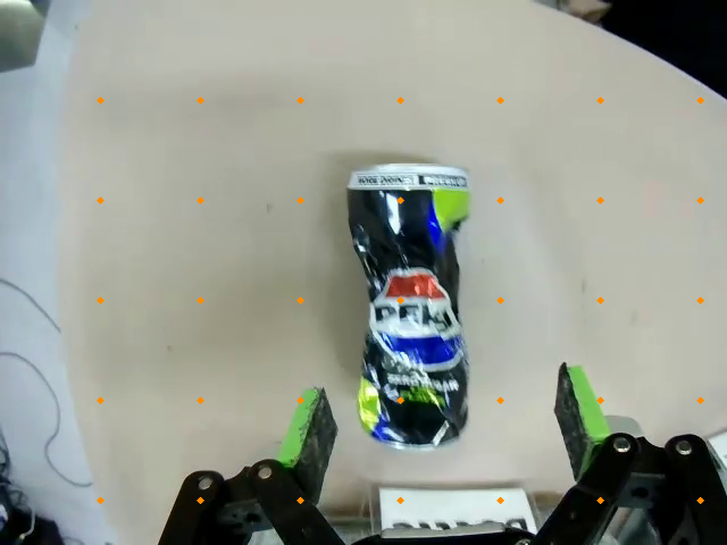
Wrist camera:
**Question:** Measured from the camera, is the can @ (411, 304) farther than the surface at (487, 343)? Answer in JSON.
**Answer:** {"value": false}

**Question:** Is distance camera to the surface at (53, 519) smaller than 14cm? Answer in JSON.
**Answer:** {"value": false}

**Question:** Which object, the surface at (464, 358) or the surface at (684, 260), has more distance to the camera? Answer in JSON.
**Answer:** {"value": "surface at (684, 260)"}

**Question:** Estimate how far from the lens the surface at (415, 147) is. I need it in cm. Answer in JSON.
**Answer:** {"value_cm": 20.7}

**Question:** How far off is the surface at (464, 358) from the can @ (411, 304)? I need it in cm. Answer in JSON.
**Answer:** {"value_cm": 4.2}

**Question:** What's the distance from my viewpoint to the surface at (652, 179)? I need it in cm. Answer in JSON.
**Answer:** {"value_cm": 23.0}

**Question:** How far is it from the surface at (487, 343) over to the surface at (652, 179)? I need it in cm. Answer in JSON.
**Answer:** {"value_cm": 16.5}

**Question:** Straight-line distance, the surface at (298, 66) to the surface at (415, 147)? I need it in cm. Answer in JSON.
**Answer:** {"value_cm": 7.4}

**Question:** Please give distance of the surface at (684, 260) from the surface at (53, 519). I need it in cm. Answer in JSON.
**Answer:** {"value_cm": 55.4}

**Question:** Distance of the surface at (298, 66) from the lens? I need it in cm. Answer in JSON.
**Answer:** {"value_cm": 19.1}

